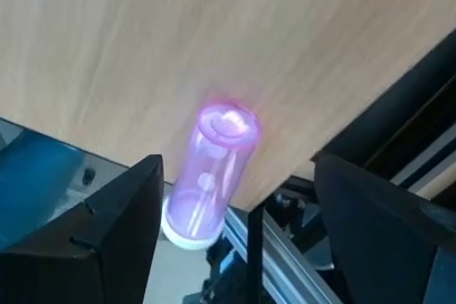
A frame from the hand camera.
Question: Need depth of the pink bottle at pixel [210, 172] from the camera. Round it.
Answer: 14 cm.

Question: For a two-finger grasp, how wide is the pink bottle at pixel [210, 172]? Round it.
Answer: 2 cm.

